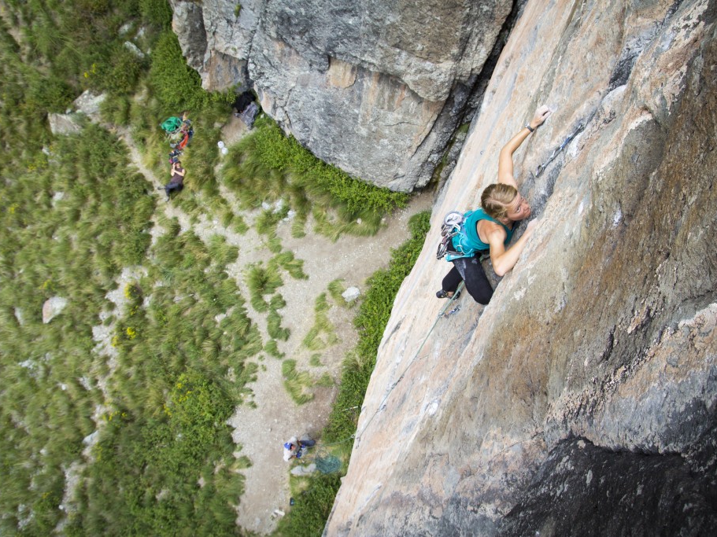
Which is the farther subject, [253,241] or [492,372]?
[253,241]

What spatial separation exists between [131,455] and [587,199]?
406 inches

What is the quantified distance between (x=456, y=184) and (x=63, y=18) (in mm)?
10924

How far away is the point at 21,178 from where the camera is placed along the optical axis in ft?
38.2

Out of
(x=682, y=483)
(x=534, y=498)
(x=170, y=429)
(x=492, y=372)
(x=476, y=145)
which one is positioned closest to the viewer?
(x=682, y=483)

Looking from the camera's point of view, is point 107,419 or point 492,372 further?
point 107,419

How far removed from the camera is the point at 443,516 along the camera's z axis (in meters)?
3.96

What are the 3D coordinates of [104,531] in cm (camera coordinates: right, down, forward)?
(-526, 545, 994)

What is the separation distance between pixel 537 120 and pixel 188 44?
8762 millimetres

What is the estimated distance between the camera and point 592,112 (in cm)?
416

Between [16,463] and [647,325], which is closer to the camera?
[647,325]

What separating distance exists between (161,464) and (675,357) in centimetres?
1004

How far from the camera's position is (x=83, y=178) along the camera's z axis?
453 inches

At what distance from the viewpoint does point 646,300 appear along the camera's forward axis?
109 inches

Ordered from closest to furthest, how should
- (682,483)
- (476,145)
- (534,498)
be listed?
(682,483) < (534,498) < (476,145)

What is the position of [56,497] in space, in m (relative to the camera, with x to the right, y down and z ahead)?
(-6.46, 4.89, 10.26)

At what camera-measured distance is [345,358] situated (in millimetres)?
9701

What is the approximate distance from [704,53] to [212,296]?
9509 mm

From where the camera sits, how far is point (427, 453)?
4404 mm

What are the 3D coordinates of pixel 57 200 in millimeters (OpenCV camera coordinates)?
(-7257, -1629, 11560)

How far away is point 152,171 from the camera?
1156 centimetres

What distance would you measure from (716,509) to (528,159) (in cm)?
343

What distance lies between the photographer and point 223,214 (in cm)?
1098
